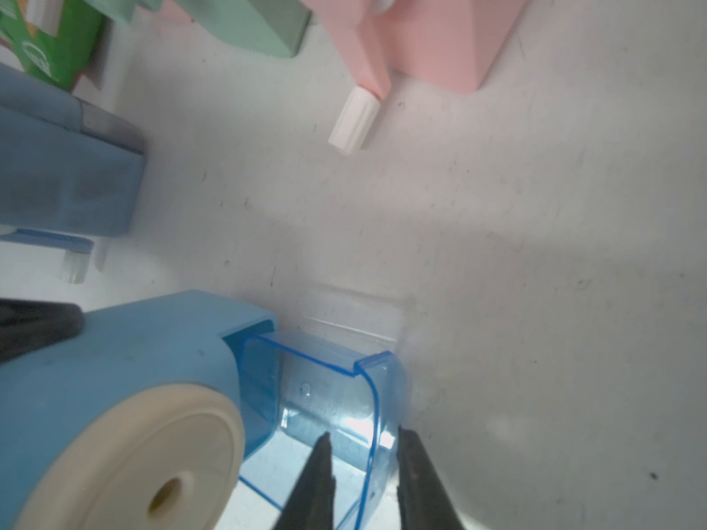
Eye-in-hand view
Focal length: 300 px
Input: Can you tell how far the point at (560,467) is from the camera? Tell me briefly.
Output: The depth is 0.092 m.
Input: The point at (320,315) or the point at (423,487): which one is farther away from the camera? Tell me briefly.
Output: I think the point at (320,315).
Input: distance camera the point at (622,491)
Tell me briefly.
Output: Its depth is about 0.086 m.
